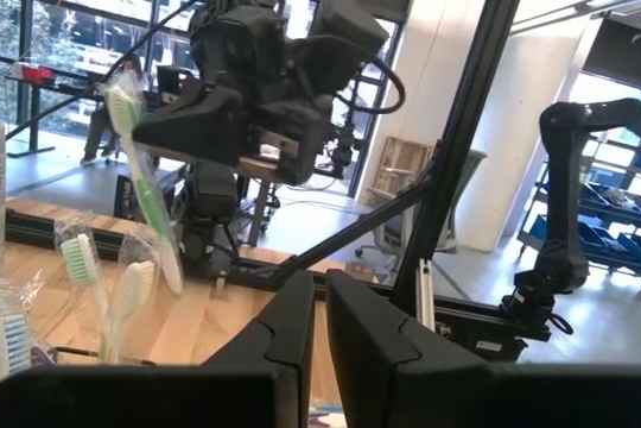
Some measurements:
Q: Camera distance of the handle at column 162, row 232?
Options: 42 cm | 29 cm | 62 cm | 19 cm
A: 29 cm
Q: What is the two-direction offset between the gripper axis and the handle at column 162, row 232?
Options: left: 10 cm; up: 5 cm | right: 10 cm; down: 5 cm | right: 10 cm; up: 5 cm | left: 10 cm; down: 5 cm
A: left: 10 cm; down: 5 cm
